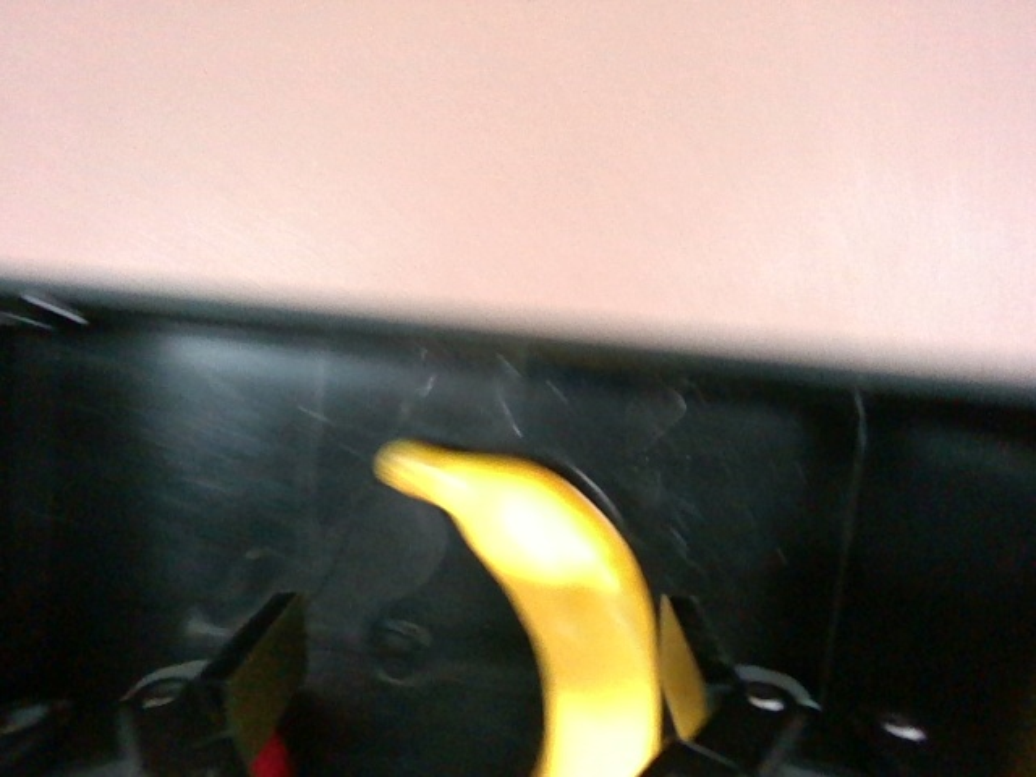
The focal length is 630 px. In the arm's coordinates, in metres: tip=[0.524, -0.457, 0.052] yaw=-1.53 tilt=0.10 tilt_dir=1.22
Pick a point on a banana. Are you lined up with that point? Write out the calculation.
Banana: at (562, 565)
Where the gripper would land: (500, 589)
Error right in the picture ≈ 0.019 m
Error up in the picture ≈ 0.010 m
Picture right, in the arm's axes = (cos(yaw), sin(yaw)) = (cos(-1.53), sin(-1.53)) = (0.041, -0.999)
Picture up, in the arm's axes = (-sin(yaw), cos(yaw)) = (0.999, 0.041)
Move = error right · picture right + error up · picture up = 0.019 · (0.041, -0.999) + 0.010 · (0.999, 0.041) = (0.011, -0.019) m
Goal = tip + move = (0.524, -0.457) + (0.011, -0.019) = (0.535, -0.476) m
Length of the move = √(0.011² + (-0.019)²) = 0.022 m
Lined up (within 0.02 m)? 0.022 ≥ 0.02, so no
